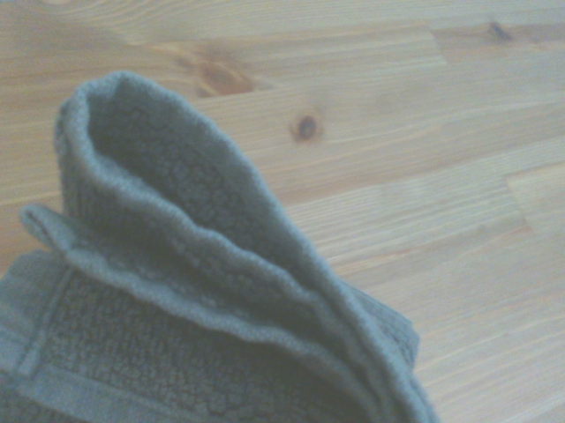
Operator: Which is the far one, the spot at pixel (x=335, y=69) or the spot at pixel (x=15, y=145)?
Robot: The spot at pixel (x=335, y=69)
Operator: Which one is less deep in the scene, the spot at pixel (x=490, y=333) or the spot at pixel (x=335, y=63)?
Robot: The spot at pixel (x=490, y=333)
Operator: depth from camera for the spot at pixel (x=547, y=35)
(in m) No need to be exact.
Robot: 0.45 m
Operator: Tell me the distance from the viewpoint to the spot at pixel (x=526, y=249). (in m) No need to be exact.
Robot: 0.34 m
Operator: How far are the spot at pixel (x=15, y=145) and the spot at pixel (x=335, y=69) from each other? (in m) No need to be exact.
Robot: 0.21 m
